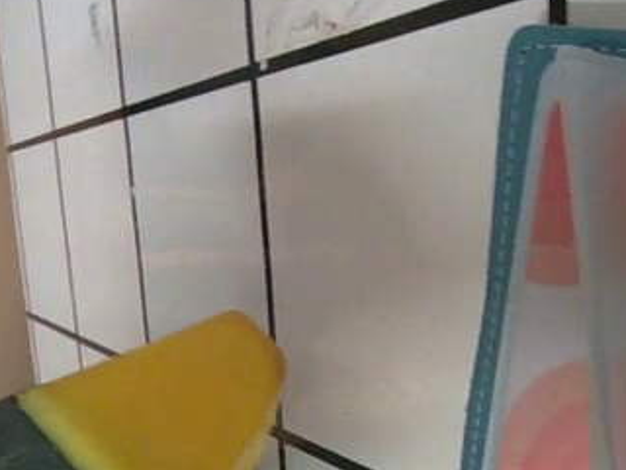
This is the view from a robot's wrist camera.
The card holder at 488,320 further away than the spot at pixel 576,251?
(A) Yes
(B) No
A
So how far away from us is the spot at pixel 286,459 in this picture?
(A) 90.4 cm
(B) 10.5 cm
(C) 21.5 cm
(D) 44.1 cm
C
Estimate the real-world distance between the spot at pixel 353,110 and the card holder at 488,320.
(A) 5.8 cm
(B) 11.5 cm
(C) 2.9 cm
A
